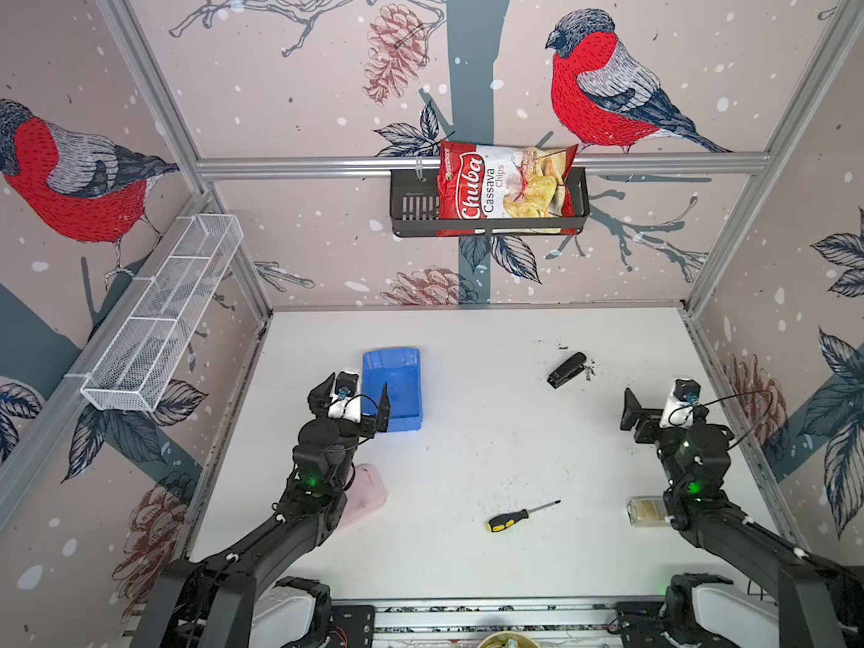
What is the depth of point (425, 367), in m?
1.097
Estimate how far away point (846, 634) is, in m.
0.457
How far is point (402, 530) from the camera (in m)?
0.857
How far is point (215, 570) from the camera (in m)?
0.454
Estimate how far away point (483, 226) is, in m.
0.906
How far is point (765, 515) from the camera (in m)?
0.879
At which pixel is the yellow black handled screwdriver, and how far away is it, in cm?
(505, 521), 84.5 cm
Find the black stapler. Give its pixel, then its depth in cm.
(573, 366), 106.0 cm
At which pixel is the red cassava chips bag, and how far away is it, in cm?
(485, 189), 89.3 cm
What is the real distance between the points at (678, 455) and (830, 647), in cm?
29.9
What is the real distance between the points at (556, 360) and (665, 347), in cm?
29.5
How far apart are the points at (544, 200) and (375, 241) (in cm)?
44.2
